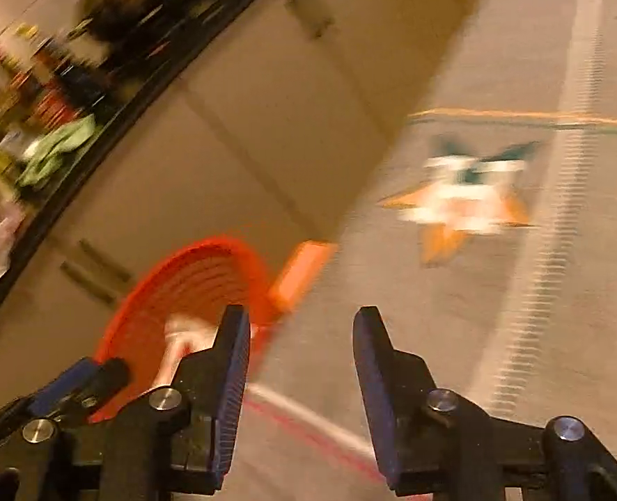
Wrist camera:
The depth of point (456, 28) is 1386 millimeters.
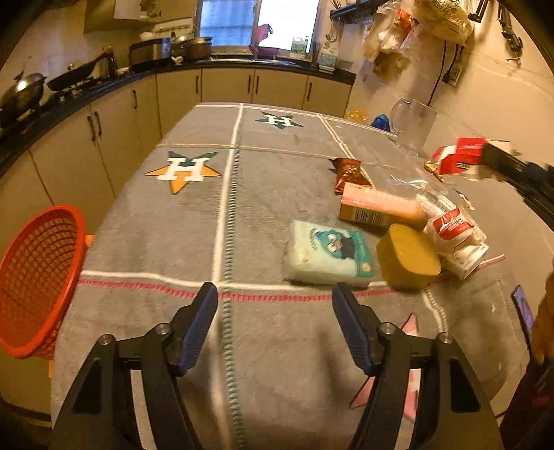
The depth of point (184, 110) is 1284 millimeters.
